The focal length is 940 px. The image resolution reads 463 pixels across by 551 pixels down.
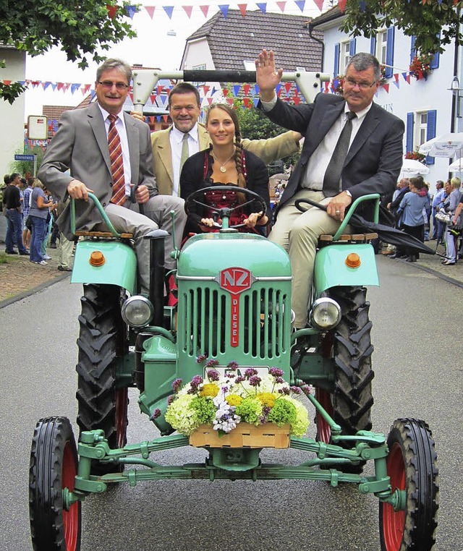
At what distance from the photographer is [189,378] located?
4199 mm

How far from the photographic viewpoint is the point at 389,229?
5.26 m

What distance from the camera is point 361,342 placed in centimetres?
495

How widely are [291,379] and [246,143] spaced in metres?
2.62

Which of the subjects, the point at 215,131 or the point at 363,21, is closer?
the point at 215,131

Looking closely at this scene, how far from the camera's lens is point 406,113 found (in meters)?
32.9

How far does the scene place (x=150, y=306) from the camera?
15.1 ft

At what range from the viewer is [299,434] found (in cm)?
388

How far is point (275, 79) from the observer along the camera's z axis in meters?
5.60

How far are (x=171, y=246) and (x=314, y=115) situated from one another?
120cm

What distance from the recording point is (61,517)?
372 centimetres

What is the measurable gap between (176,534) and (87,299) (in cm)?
136

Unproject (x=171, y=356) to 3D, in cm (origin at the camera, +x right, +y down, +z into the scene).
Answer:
(-28, 38, 440)

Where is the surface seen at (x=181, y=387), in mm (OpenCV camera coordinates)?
(-224, 501, 4191)

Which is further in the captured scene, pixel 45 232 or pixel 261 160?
pixel 45 232

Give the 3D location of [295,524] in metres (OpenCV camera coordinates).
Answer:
(0.32, 1.24, 4.68)

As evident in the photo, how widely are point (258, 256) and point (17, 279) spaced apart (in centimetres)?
1341

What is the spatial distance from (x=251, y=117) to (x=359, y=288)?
126 feet

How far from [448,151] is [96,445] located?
2066 cm

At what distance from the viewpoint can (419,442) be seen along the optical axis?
3.86 metres

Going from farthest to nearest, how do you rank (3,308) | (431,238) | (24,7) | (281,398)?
(431,238), (24,7), (3,308), (281,398)

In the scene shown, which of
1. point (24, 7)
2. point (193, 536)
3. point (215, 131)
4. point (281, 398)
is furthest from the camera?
point (24, 7)
